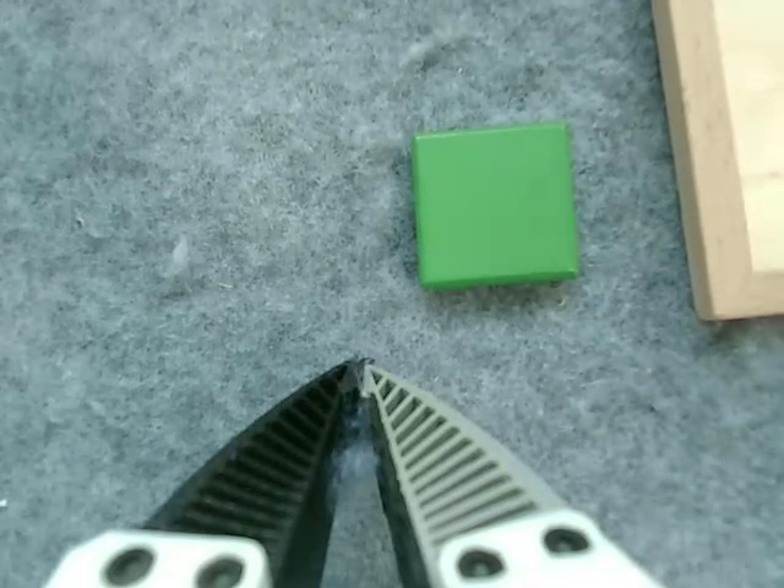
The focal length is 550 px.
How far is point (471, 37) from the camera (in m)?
0.13
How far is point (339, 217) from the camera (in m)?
0.14
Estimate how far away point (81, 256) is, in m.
0.14
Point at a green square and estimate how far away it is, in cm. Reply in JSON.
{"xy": [496, 206], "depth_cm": 12.2}
